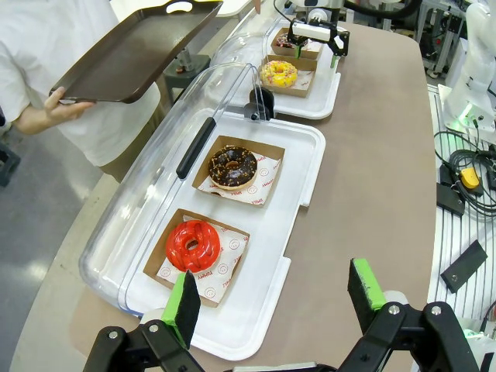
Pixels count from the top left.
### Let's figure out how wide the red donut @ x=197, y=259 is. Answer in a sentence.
The red donut @ x=197, y=259 measures 89 mm across.

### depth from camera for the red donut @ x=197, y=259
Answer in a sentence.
In this image, the depth of the red donut @ x=197, y=259 is roughly 430 mm.

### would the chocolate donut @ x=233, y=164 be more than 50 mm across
Yes

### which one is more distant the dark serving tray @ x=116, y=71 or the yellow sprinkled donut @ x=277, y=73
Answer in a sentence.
Of the dark serving tray @ x=116, y=71 and the yellow sprinkled donut @ x=277, y=73, the more distant from the viewpoint is the yellow sprinkled donut.

